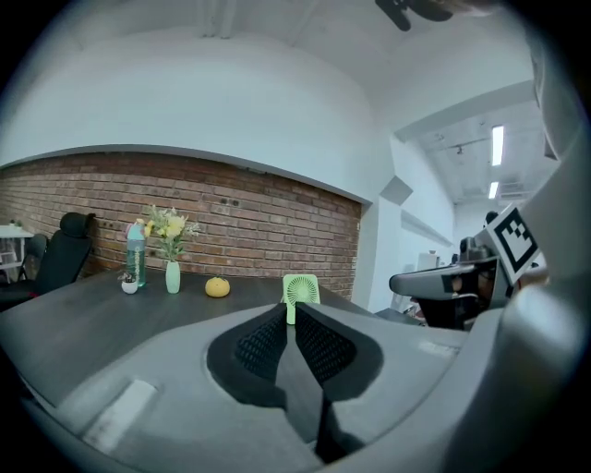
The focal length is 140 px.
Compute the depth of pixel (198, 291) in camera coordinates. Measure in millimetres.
507mm

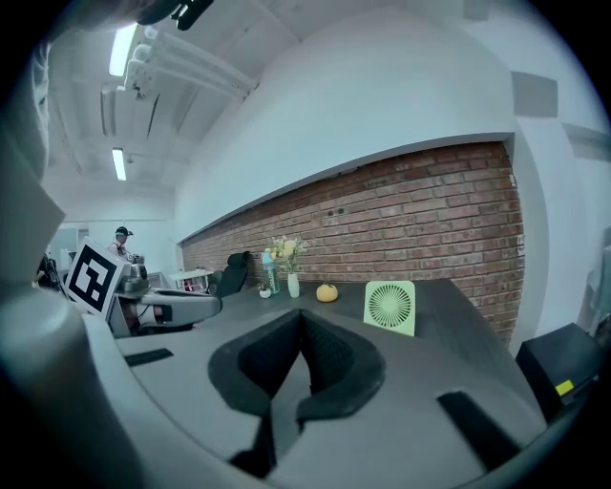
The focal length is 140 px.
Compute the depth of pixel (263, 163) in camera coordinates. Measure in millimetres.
1049mm

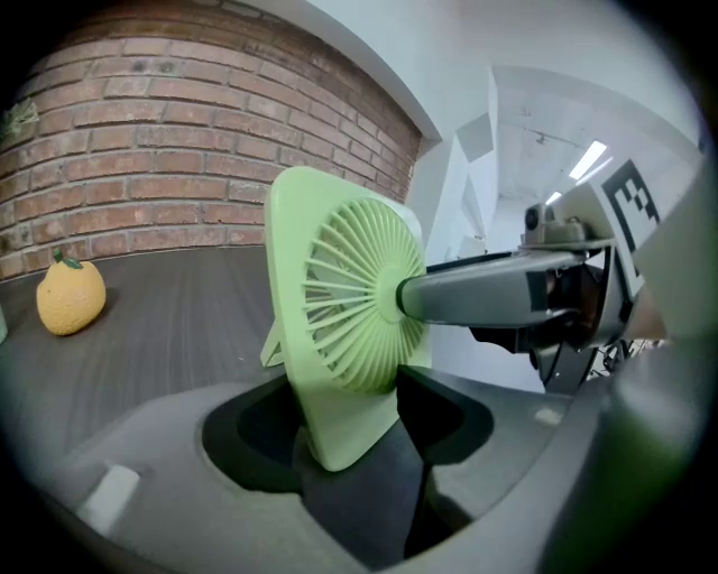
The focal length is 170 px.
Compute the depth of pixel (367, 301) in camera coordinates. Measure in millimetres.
94mm

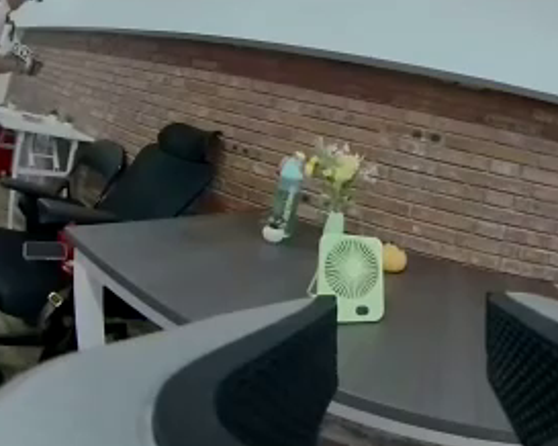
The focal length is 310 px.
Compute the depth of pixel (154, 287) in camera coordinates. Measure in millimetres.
610mm

